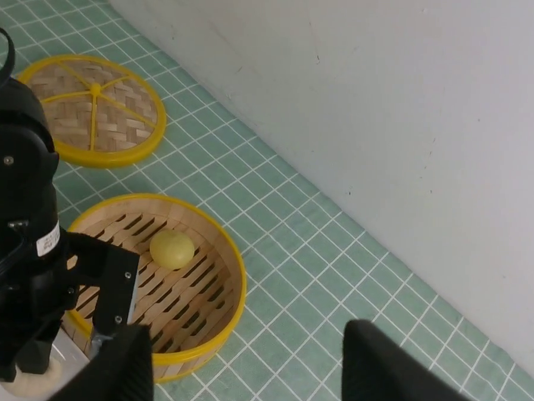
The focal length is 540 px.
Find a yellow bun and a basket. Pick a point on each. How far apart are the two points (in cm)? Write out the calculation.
Yellow bun: at (172, 247), depth ≈ 65.5 cm
Basket: at (191, 298), depth ≈ 66.2 cm
Offset across the image ≈ 6.6 cm
Depth offset = 66.2 - 65.5 = 0.7 cm
Straight-line distance = √(offset across the image² + depth offset²) = √(6.6² + 0.7²) = 6.6 cm
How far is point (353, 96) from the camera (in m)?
0.784
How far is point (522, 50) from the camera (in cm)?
60.7
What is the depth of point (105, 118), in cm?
80.8
